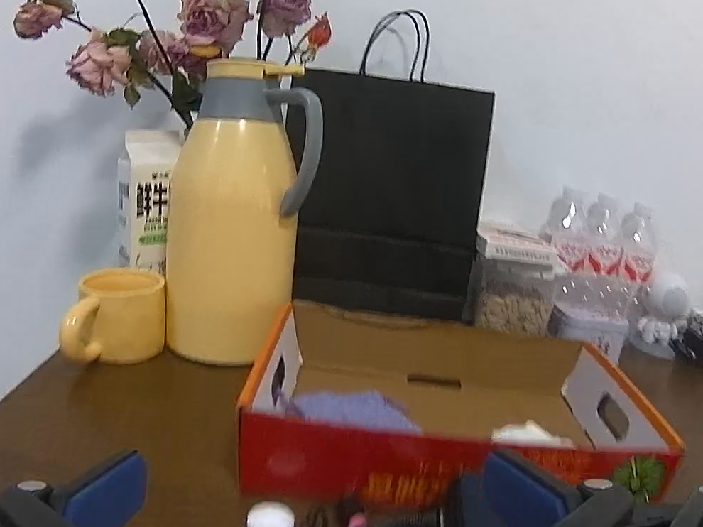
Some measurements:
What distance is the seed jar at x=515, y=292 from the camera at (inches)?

25.5

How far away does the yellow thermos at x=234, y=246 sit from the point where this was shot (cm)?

51.4

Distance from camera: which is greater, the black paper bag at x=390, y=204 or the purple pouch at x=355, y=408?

black paper bag

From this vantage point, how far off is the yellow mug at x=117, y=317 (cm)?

51.3

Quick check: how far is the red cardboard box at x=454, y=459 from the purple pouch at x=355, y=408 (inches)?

6.0

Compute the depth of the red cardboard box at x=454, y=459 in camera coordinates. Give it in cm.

32.8

